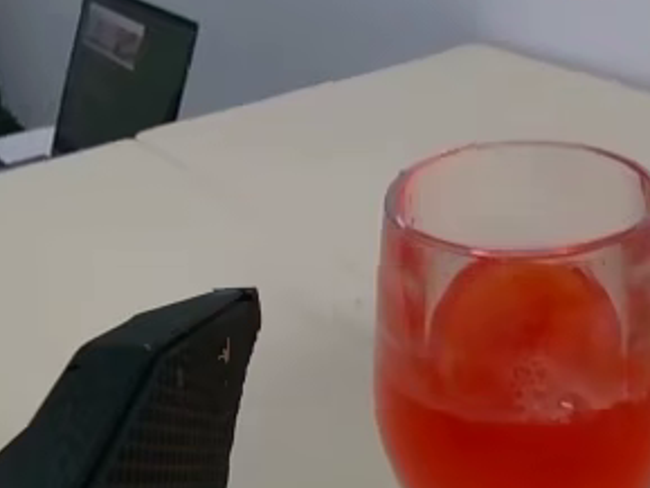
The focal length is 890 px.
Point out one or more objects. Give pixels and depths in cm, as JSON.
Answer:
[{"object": "red drink", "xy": [529, 453], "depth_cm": 16.3}]

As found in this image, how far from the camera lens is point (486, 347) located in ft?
0.52

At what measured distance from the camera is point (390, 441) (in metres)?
0.19

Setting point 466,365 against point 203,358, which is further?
point 466,365

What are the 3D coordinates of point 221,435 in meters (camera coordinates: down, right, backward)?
(0.019, -0.010, -0.091)

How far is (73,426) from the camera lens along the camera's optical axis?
7.1cm

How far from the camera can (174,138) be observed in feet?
2.45

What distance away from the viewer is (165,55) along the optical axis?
92.1cm

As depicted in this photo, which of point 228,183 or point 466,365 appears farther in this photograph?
point 228,183

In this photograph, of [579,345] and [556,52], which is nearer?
[579,345]

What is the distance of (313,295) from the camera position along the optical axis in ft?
1.59

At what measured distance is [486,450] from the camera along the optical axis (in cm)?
16.5

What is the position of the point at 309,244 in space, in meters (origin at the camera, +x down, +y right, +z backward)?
(0.000, -0.008, -0.542)

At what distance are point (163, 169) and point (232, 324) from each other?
1.969ft

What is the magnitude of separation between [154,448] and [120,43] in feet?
3.20

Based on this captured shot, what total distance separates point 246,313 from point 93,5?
1023mm

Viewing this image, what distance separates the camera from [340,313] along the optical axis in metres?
0.47
